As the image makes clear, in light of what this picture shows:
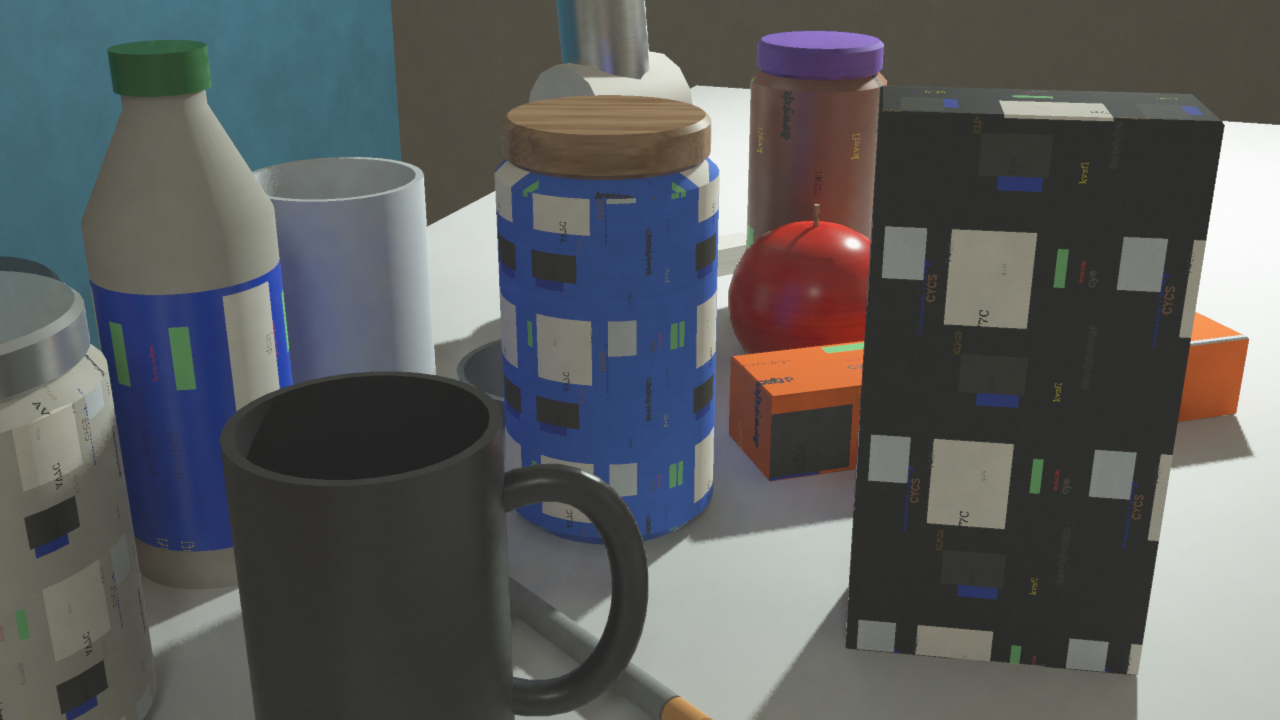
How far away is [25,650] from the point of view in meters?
0.35

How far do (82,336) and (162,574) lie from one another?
5.48 inches

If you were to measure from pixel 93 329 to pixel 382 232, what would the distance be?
673 mm

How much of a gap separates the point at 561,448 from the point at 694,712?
4.85 inches

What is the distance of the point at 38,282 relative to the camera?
14.76 inches

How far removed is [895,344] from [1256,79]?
372.3 cm

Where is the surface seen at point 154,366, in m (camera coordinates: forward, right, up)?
(0.439, -0.157, -0.002)

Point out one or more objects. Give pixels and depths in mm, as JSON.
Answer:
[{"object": "mug", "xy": [401, 554], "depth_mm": 312}, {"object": "box", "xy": [1024, 368], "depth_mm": 391}]

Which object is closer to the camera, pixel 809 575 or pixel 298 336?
pixel 809 575

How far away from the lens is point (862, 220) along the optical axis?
0.69 meters

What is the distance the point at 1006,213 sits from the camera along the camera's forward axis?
375 mm

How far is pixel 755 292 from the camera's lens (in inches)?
24.08

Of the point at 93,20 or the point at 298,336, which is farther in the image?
the point at 93,20

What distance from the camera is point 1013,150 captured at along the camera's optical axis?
14.51 inches

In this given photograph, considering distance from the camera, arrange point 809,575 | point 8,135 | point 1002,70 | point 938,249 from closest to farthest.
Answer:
point 938,249
point 809,575
point 8,135
point 1002,70

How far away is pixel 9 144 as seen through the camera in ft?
3.29

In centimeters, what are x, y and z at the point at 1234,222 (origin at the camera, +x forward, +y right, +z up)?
(89.4, 39.0, 9.0)

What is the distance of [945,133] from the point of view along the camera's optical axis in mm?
370
